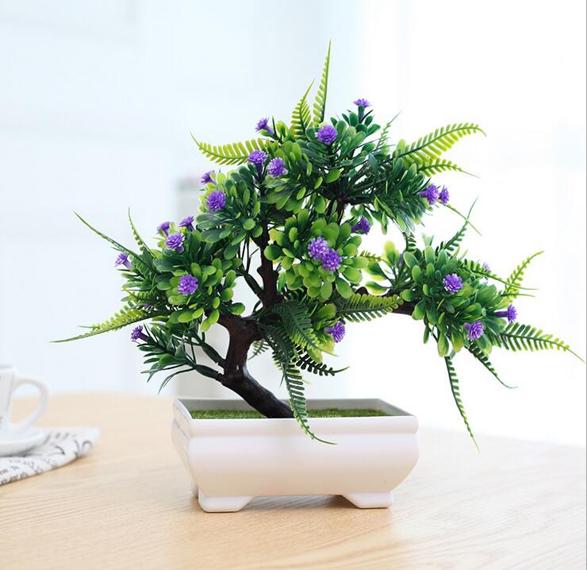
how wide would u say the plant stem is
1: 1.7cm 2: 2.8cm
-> 1
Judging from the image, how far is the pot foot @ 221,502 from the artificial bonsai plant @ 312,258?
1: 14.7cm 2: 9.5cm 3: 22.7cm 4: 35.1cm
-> 1
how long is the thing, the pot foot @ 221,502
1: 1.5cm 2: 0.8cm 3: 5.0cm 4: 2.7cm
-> 4
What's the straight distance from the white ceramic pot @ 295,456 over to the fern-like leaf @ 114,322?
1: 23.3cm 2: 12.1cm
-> 2
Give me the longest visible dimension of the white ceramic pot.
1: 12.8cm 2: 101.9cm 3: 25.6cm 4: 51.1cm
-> 1
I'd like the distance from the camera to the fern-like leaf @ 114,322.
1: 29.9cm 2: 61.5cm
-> 2
